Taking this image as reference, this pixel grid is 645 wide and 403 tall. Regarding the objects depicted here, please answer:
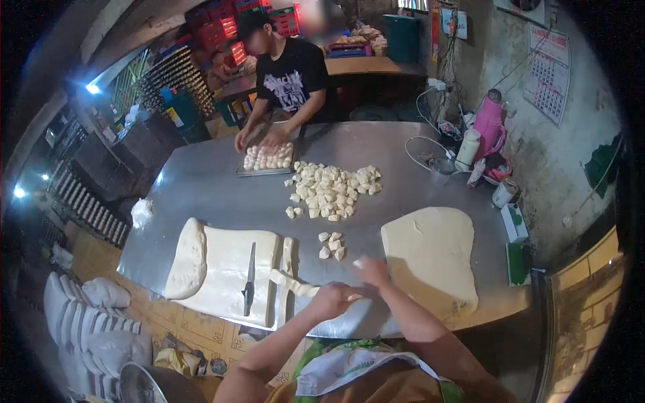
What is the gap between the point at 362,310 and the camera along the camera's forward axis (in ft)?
2.02

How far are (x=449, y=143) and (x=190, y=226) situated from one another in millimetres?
1501

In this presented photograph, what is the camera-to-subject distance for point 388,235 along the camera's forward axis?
74.2 centimetres

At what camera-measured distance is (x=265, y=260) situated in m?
0.76

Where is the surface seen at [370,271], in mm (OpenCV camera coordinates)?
(155, 192, 557)

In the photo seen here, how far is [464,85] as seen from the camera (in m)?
0.86

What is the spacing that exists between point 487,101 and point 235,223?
1.50 m

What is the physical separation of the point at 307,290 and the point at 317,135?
3.297 ft

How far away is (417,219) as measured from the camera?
2.393 ft

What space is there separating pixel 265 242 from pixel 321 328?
1.314 feet

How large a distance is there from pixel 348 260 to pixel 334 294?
31.6 centimetres

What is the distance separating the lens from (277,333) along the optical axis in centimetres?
39.6

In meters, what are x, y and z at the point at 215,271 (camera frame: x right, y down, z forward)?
(-0.428, 0.284, 0.767)

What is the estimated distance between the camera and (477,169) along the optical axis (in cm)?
73.2

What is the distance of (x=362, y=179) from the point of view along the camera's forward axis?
2.926 feet

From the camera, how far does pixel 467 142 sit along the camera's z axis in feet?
2.49

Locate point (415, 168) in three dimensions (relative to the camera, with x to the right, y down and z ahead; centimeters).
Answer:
(53.3, -19.4, 100.9)
